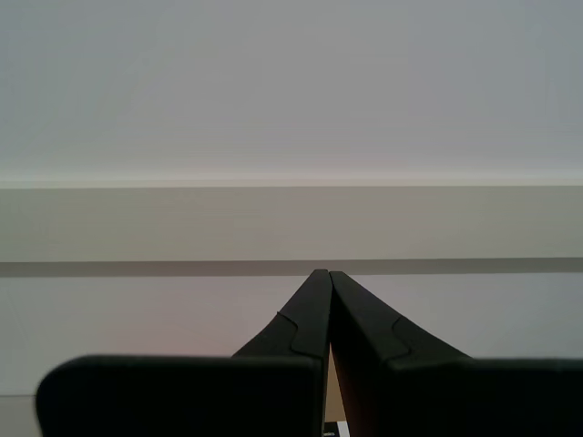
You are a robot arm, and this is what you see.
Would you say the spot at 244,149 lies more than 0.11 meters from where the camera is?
yep
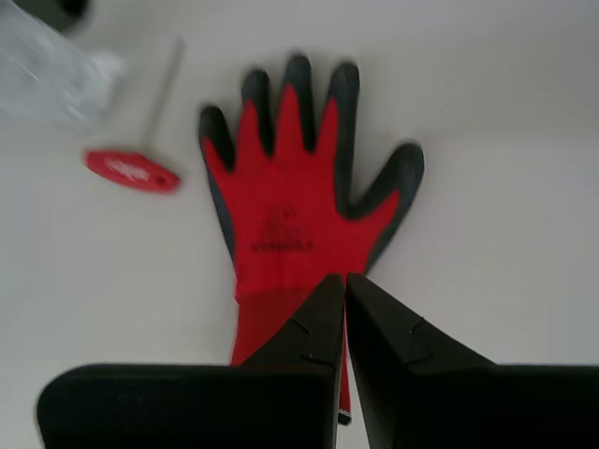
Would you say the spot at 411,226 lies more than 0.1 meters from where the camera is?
yep
